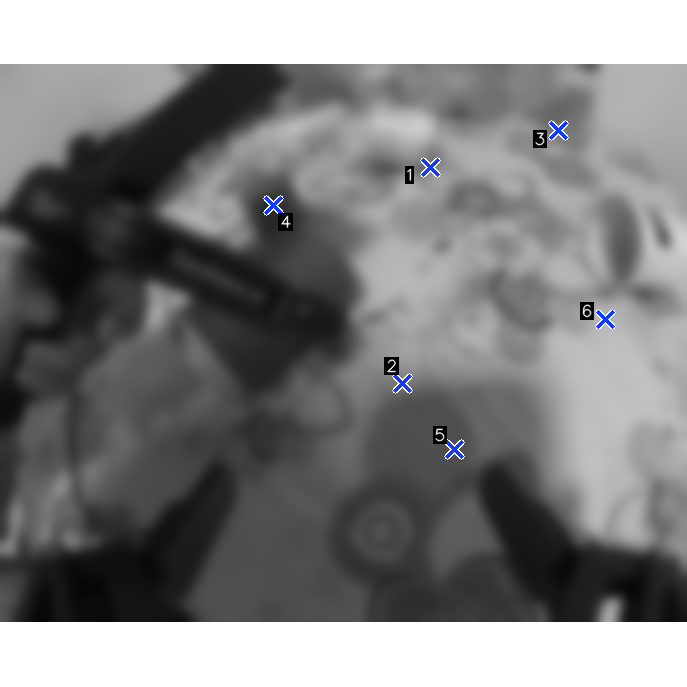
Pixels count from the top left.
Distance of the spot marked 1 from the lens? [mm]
316 millimeters.
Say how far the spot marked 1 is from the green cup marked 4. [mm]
174 millimeters.
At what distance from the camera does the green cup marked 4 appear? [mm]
264 millimeters.
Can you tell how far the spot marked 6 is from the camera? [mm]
176 millimeters.
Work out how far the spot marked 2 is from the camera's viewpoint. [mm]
185 millimeters.
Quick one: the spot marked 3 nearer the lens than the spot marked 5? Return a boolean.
False
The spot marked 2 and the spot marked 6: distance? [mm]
149 millimeters.
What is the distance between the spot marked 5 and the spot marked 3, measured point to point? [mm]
447 millimeters.
